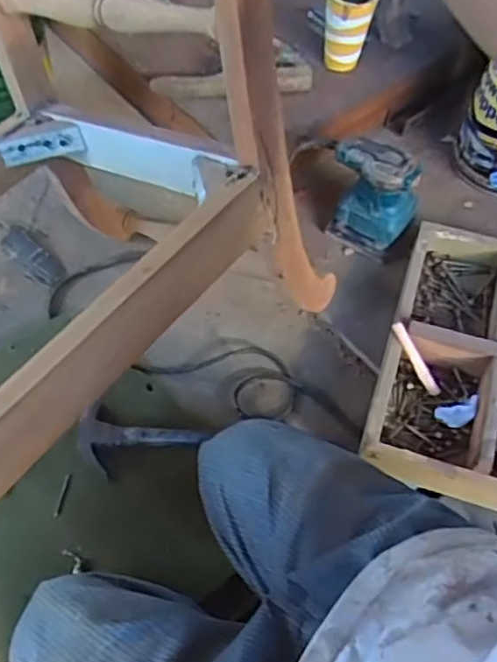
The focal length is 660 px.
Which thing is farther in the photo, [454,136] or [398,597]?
[454,136]

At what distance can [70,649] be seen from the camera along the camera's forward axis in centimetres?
52.9

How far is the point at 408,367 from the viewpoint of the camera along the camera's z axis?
855 millimetres

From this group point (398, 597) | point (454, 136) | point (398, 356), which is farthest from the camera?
point (454, 136)

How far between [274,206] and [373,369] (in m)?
0.327

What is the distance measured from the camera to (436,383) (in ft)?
2.711

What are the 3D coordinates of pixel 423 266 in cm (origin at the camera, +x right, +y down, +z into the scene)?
(25.0, -9.1, 95.5)

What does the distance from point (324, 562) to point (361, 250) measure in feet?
1.799

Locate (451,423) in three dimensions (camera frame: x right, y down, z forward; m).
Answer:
(0.248, 0.114, 0.806)

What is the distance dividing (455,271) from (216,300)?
34.6 centimetres

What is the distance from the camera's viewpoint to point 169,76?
3.337ft

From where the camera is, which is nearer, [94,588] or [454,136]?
[94,588]

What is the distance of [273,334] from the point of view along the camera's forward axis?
2.969ft

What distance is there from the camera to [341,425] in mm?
834

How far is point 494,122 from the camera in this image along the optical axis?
3.301 ft

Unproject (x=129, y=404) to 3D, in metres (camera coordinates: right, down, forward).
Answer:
(-0.147, 0.091, 0.797)

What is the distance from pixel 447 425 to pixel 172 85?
643mm

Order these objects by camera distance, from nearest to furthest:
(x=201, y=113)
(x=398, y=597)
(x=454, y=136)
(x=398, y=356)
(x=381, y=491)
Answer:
(x=398, y=597), (x=381, y=491), (x=398, y=356), (x=201, y=113), (x=454, y=136)

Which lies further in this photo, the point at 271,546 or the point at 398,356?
the point at 398,356

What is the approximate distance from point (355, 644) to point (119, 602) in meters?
0.212

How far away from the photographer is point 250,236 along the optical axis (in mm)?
635

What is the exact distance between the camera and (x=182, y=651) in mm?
504

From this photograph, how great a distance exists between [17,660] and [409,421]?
50.8cm
